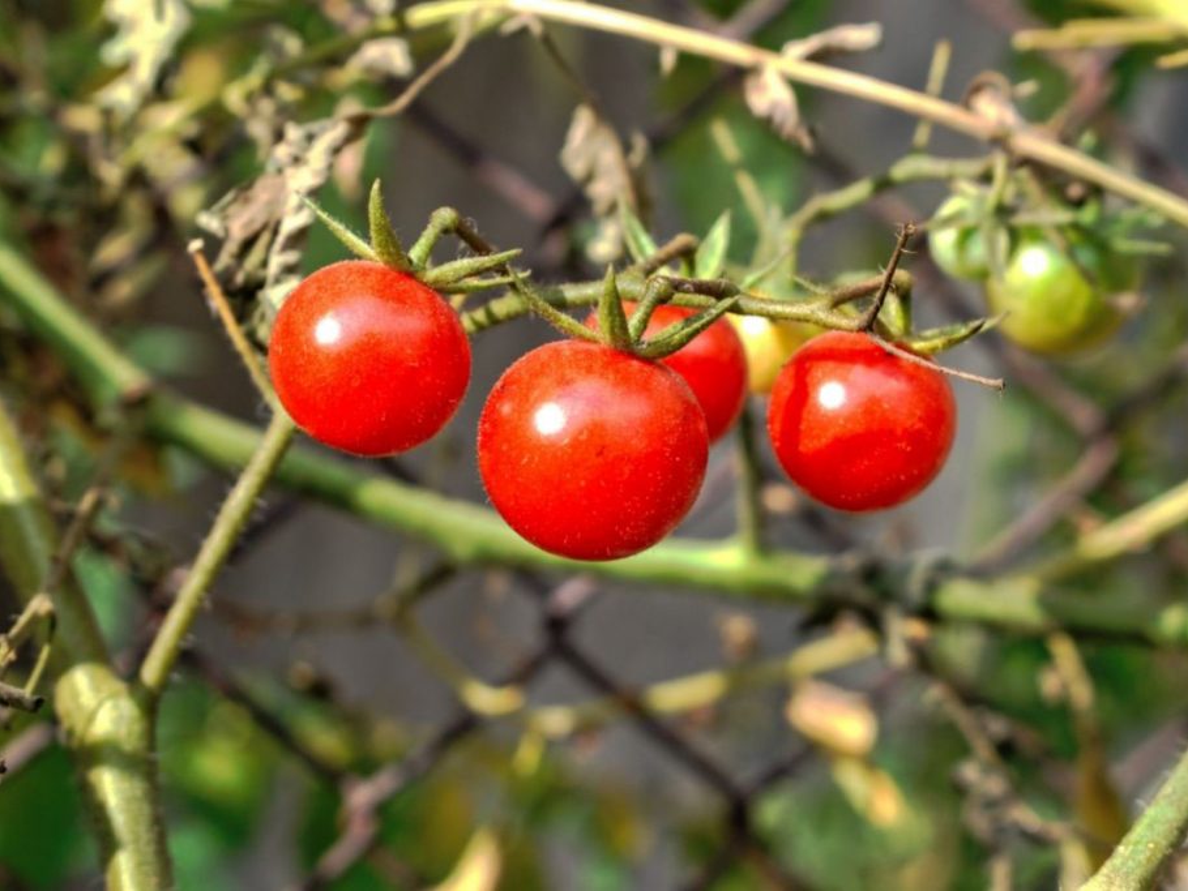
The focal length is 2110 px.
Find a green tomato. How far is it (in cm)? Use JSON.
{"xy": [1058, 294], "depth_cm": 28.5}
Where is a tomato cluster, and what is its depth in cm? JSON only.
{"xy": [601, 410], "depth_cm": 21.7}
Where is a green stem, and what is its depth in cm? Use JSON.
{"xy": [214, 556], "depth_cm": 25.0}
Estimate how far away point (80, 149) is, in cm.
37.1
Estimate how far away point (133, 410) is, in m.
0.335
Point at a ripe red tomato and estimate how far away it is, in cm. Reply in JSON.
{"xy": [592, 450], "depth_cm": 21.7}
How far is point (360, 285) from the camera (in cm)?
22.1
